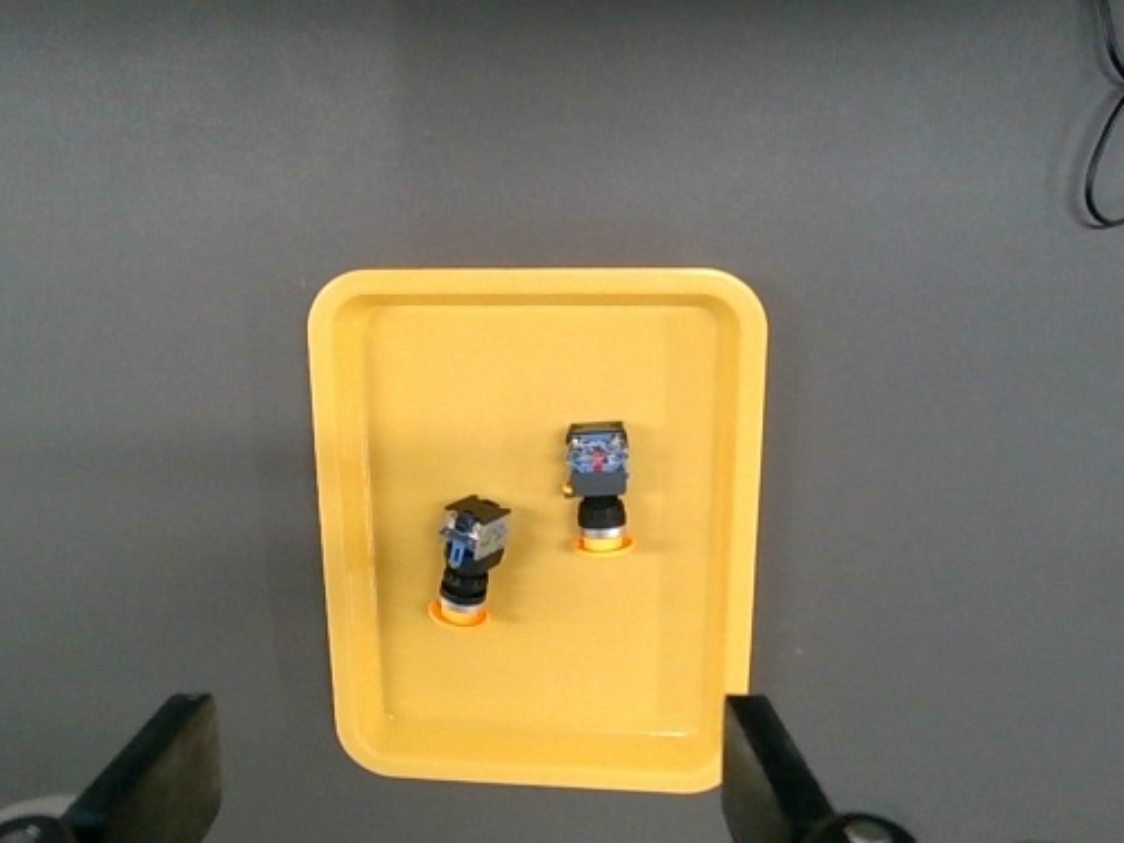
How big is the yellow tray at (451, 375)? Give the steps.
Actual size ≈ 26.2 cm
Opposite edges: (322, 530), (754, 530)
Size in pixels = 754 − 322 = 432 px
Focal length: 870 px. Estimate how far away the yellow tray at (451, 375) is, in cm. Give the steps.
Distance from the camera = focal length × actual size / size in pixels = 870 × 26.2 / 432 = 52.8 cm
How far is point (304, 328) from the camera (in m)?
0.54
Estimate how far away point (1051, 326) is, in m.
0.49
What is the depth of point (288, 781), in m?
0.62
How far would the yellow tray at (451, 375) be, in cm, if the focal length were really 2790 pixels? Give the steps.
Distance from the camera = focal length × actual size / size in pixels = 2790 × 26.2 / 432 = 169.2 cm
